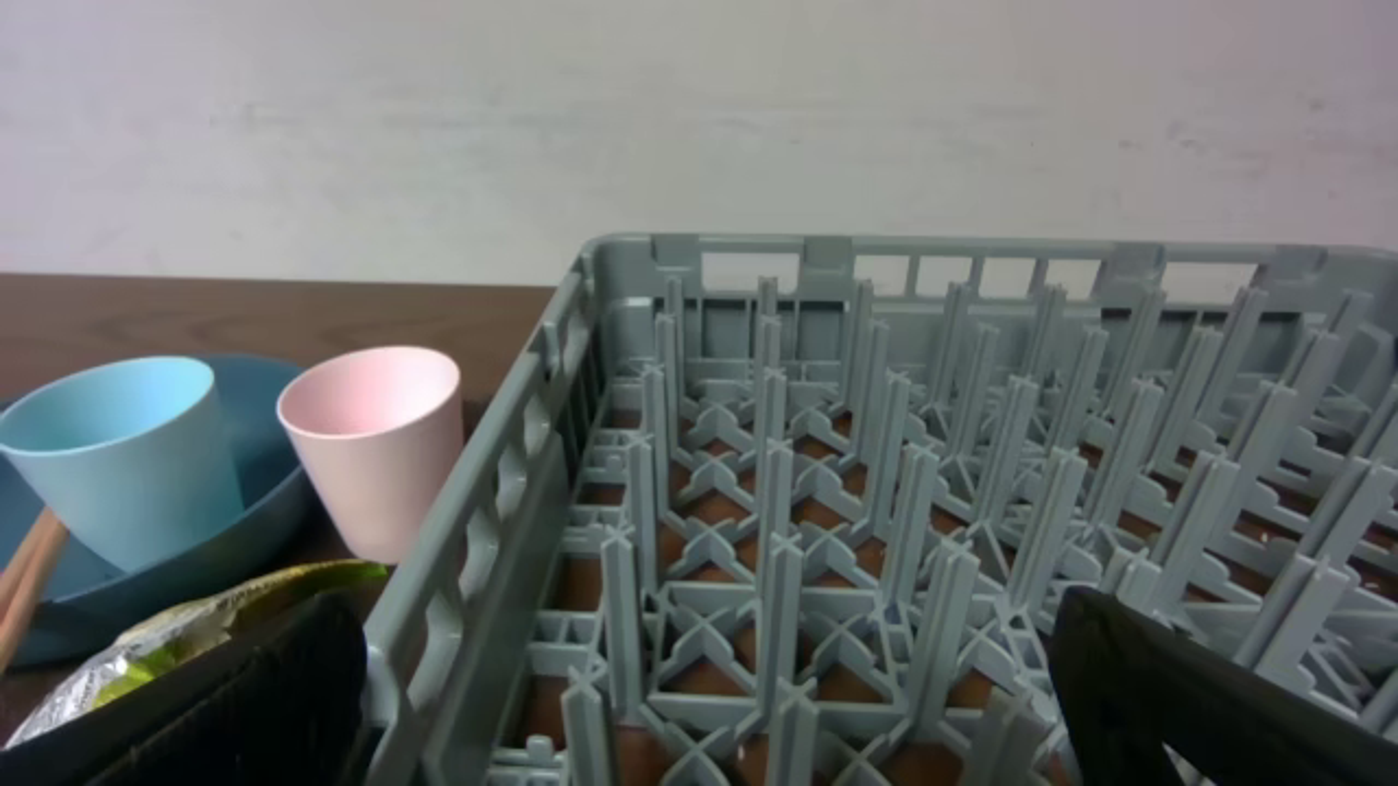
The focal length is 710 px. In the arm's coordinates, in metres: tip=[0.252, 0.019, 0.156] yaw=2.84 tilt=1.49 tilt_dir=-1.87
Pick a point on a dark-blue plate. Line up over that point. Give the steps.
Dark-blue plate: pixel (99, 599)
Going straight down, the gripper lands: below the image
Gap right in the image ~ -0.224 m
Gap up in the image ~ 0.121 m
Image right, in the arm's axes = (cos(yaw), sin(yaw)) = (cos(2.84), sin(2.84)) = (-0.955, 0.297)
Image up, in the arm's axes = (-sin(yaw), cos(yaw)) = (-0.297, -0.955)
Move = gap right * image right + gap up * image up = -0.224 * (-0.955, 0.297) + 0.121 * (-0.297, -0.955) = (0.178, -0.182) m
New position = tip + move = (0.252, 0.019) + (0.178, -0.182) = (0.430, -0.163) m
Length of the move = sqrt(0.178**2 + (-0.182)**2) = 0.255 m
Lined up already (within 0.02 m)? 0.255 >= 0.02, so no
